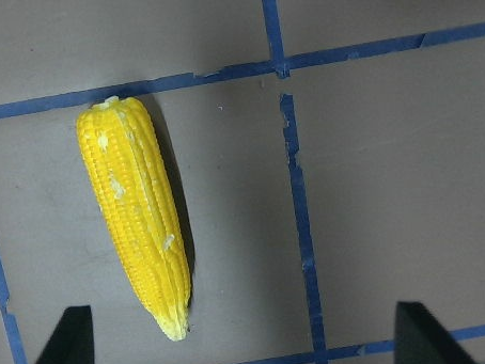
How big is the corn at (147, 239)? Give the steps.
True size ~ 18.5 cm
Opposite edges: (105, 100), (178, 340)
Size in the image = sqrt((178 - 105)**2 + (340 - 100)**2) = 251 px
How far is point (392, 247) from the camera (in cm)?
38.6
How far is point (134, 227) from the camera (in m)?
0.332
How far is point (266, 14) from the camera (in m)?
0.351
